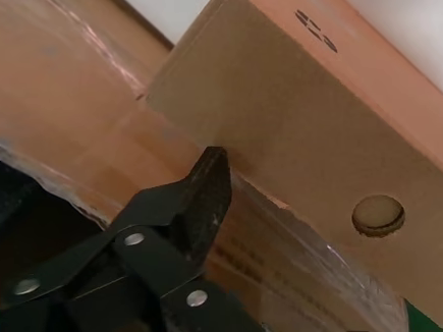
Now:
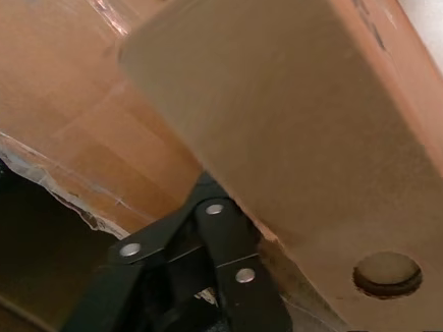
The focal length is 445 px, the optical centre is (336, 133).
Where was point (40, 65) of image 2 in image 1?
[60, 106]
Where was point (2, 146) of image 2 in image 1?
[37, 171]
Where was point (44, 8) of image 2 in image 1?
[60, 58]
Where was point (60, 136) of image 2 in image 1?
[80, 162]
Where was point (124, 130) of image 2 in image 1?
[130, 156]
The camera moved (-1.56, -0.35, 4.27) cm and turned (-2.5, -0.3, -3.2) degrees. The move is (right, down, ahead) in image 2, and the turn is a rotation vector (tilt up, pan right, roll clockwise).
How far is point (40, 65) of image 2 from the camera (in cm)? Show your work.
Match in image 1: (60, 106)
Lens distortion: small
Corrected for the turn = (60, 106) rotated by (2.5, 0.3, 3.2) degrees = (65, 71)
Shift in x = 65 − 40 = 25 px
Pixels from centre = 65 − 336 = -271 px
Depth = (focal length × move right − pixels from centre × move ahead) ÷ shift = (445 × (-1.56) − (-271) × 4.27) ÷ 25 = (-694.2 − (-1157.17)) ÷ 25 = 462.97 ÷ 25 = 18.5 cm
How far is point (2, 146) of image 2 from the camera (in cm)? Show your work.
Match in image 1: (37, 171)
Lens distortion: small
Corrected for the turn = (37, 171) rotated by (2.5, 0.3, 3.2) degrees = (40, 135)
Shift in x = 40 − 2 = 38 px
Pixels from centre = 40 − 336 = -296 px
Depth = (focal length × move right − pixels from centre × move ahead) ÷ shift = (445 × (-1.56) − (-296) × 4.27) ÷ 38 = (-694.2 − (-1263.92)) ÷ 38 = 569.72 ÷ 38 = 15.0 cm
